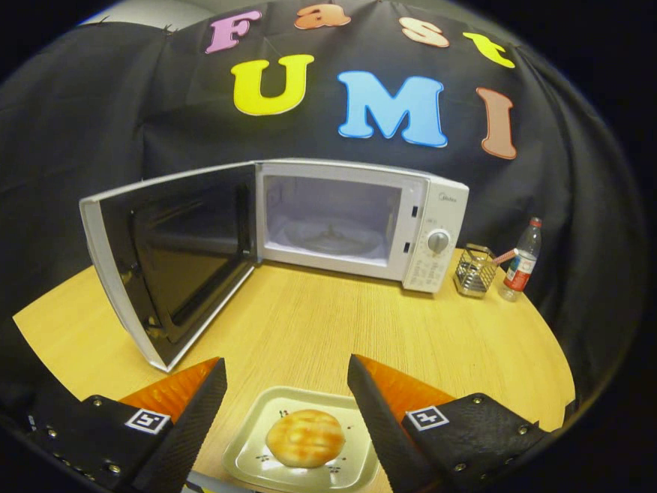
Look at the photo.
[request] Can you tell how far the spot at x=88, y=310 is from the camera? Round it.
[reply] 28 cm
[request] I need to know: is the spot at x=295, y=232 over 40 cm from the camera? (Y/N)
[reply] Y
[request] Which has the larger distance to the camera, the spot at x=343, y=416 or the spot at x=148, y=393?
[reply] the spot at x=343, y=416
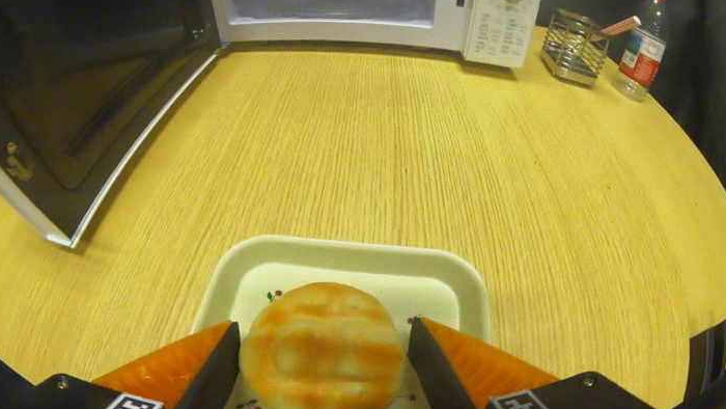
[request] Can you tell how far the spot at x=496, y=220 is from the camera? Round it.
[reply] 22 cm
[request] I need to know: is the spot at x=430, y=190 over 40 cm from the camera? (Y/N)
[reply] N
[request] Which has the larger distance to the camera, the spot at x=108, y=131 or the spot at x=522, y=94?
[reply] the spot at x=522, y=94
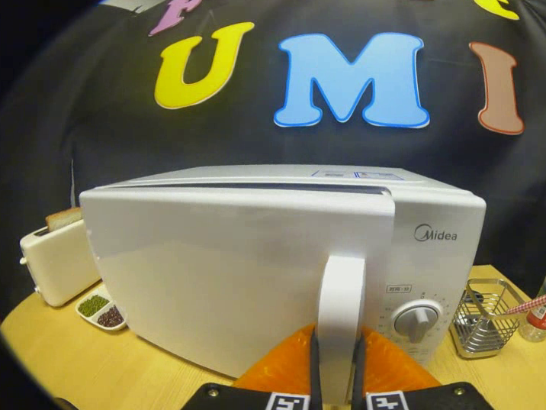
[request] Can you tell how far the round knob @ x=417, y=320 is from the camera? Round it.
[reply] 14 cm
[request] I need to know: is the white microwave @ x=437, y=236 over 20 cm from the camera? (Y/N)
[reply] N
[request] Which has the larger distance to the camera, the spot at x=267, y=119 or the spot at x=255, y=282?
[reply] the spot at x=267, y=119
